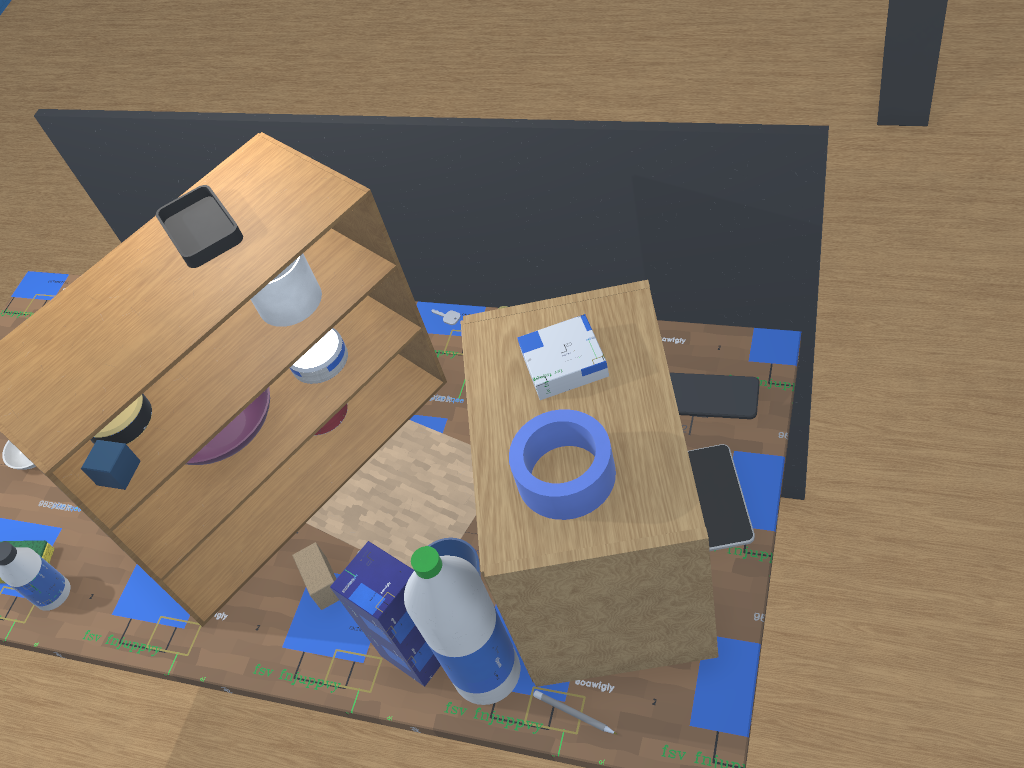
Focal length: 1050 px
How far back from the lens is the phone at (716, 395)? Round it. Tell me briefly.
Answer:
Estimated at 1.5 m.
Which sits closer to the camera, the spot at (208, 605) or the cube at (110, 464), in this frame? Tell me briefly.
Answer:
The cube at (110, 464) is closer.
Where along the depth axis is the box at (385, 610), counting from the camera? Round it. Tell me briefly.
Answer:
It's 1.2 m away.
